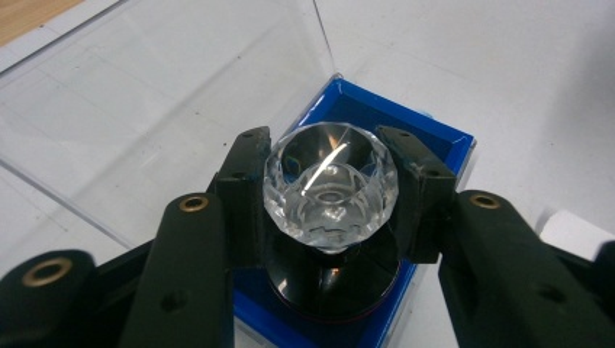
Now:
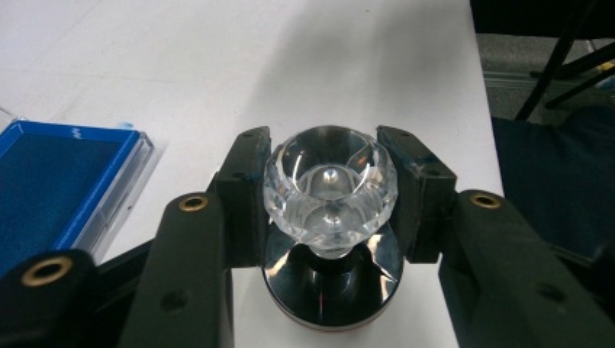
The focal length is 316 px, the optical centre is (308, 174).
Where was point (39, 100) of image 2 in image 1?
[326, 52]
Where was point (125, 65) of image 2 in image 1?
[411, 41]
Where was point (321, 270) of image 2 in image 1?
moved
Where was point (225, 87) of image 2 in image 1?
[535, 108]
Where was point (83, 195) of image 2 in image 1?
hidden
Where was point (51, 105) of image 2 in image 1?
[339, 61]
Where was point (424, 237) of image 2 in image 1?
on the gripper
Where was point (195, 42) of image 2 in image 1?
[487, 38]
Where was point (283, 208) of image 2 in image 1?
moved
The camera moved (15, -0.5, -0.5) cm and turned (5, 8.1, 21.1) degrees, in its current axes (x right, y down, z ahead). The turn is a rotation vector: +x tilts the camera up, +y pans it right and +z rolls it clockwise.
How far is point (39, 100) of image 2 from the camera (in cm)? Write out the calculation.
In image 1: (326, 52)
Lens distortion: small
With the camera's turn undone = (326, 52) rotated by (-5, -8.1, -21.1) degrees = (243, 91)
Disparity in x = 243 - 39 = 204 px
Pixels from centre = 243 - 308 = -65 px
Depth = (focal length × move right - pixels from centre × move ahead) / disparity = (316 × 15 - (-65) × (-0.5)) / 204 = (4740 - 32.5) / 204 = 4707.5 / 204 = 23.1 cm
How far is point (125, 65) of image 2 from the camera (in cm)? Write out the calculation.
In image 1: (411, 41)
Lens distortion: small
With the camera's turn undone = (411, 41) rotated by (-5, -8.1, -21.1) degrees = (316, 56)
Disparity in x = 316 - 125 = 191 px
Pixels from centre = 316 - 308 = 8 px
Depth = (focal length × move right - pixels from centre × move ahead) / disparity = (316 × 15 - 8 × (-0.5)) / 191 = (4740 - (-4)) / 191 = 4744 / 191 = 24.8 cm
